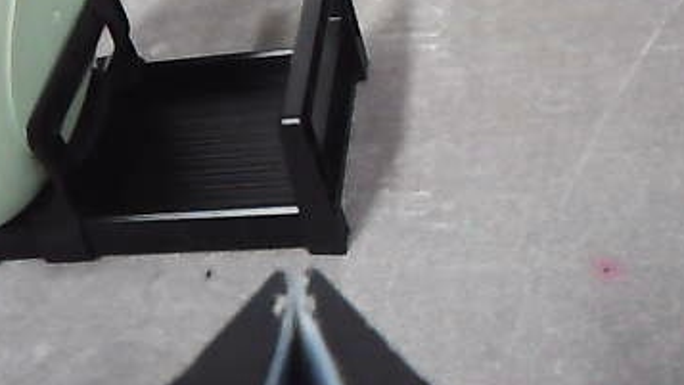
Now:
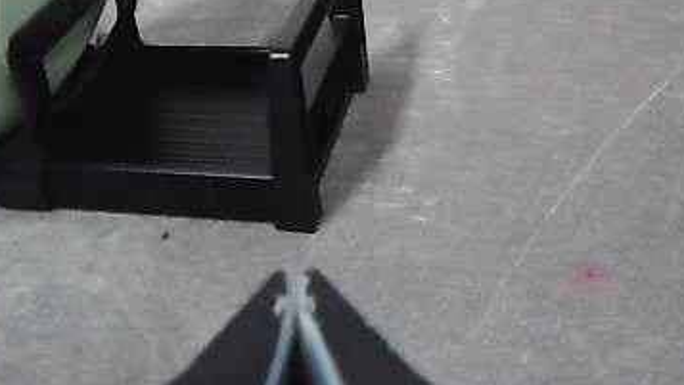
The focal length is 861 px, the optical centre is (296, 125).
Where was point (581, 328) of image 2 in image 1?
[604, 329]
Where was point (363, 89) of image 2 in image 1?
[364, 77]
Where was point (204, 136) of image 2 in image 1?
[222, 158]
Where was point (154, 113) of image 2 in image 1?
[169, 136]
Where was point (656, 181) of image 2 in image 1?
[657, 154]
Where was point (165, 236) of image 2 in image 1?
[208, 275]
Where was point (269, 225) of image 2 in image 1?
[302, 250]
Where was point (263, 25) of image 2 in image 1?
[253, 8]
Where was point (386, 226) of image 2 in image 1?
[411, 238]
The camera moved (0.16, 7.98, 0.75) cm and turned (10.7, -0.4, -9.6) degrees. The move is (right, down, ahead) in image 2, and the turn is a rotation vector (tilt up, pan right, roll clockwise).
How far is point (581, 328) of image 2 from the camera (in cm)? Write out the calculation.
Same point in image 1: (604, 329)
Lens distortion: small
With the camera's turn undone = (604, 329) rotated by (-10.7, 0.4, 9.6) degrees = (578, 563)
Disparity in y = 563 − 328 = 235 px
Pixels from centre = 563 − 125 = 438 px
Depth = (focal length × move down − pixels from centre × move ahead) ÷ disparity = (861 × 7.98 − 438 × 0.75) ÷ 235 = (6870.78 − 328.5) ÷ 235 = 6542.28 ÷ 235 = 27.8 cm
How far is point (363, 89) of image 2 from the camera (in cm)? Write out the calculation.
Same point in image 1: (364, 77)
Lens distortion: small
With the camera's turn undone = (364, 77) rotated by (-10.7, 0.4, 9.6) degrees = (364, 250)
Disparity in y = 250 − 89 = 161 px
Pixels from centre = 250 − 125 = 125 px
Depth = (focal length × move down − pixels from centre × move ahead) ÷ disparity = (861 × 7.98 − 125 × 0.75) ÷ 161 = (6870.78 − 93.75) ÷ 161 = 6777.03 ÷ 161 = 42.1 cm
